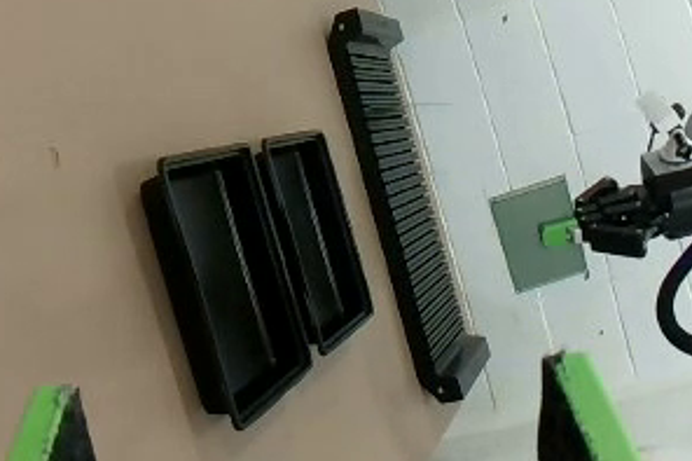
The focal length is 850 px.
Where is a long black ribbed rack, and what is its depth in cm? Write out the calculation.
Location: (447, 354)
Edge pixels: (356, 9), (462, 397)
Span in the image = sqrt((462 - 356)^2 + (397 - 9)^2) = 402 px
True span ≈ 47.9 cm
Distance from the camera = focal length * true span / span in the image = 850 * 47.9 / 402 = 101.3 cm
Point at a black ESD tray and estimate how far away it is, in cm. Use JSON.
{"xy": [204, 202], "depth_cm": 63.6}
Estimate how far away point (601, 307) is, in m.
2.01
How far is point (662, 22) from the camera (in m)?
1.92
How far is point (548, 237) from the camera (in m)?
0.82
